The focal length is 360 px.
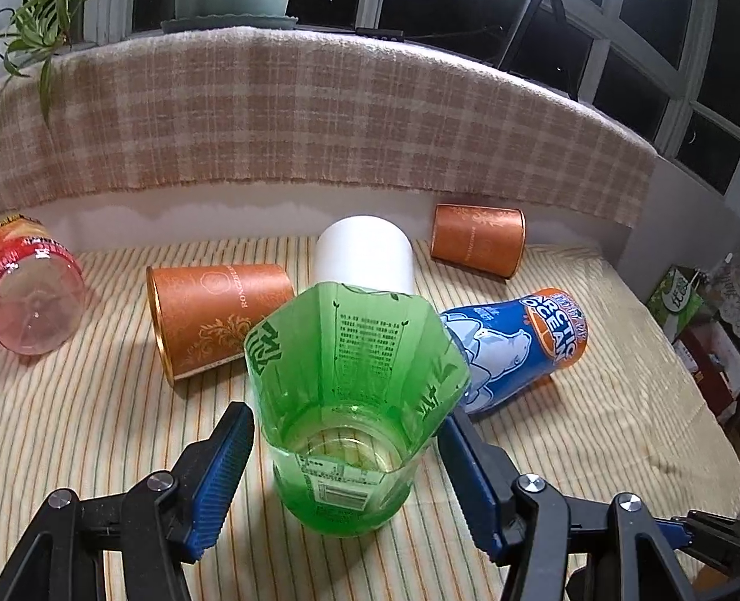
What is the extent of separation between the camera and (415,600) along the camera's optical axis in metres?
0.135

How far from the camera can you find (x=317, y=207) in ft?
1.074

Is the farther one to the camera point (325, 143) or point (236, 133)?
point (325, 143)

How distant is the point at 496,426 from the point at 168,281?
0.224m

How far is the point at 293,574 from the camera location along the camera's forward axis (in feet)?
0.448

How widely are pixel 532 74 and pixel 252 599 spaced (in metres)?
1.451

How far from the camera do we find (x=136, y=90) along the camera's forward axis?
0.199 m

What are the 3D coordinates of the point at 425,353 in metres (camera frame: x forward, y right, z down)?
(0.118, 0.018, 0.017)

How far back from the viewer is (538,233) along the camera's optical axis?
0.422 meters

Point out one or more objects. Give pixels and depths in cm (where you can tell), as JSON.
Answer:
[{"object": "plaid blanket", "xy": [283, 124], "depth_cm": 26.2}, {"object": "orange cup", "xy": [218, 319], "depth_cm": 18.3}, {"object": "blue bottle", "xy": [512, 353], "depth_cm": 19.7}, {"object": "red bottle", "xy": [31, 293], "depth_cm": 16.0}, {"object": "striped cloth", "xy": [18, 436]}, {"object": "green cup", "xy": [353, 412]}]

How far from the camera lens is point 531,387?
25.7cm

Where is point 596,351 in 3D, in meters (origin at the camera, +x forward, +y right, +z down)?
(0.305, 0.224, 0.046)

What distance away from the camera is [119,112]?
20.5 centimetres

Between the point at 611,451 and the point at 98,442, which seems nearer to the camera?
the point at 98,442

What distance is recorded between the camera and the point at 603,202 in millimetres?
406

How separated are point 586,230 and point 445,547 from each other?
459 millimetres

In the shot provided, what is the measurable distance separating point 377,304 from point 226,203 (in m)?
0.238

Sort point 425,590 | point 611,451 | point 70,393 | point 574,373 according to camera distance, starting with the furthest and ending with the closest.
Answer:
1. point 574,373
2. point 611,451
3. point 70,393
4. point 425,590
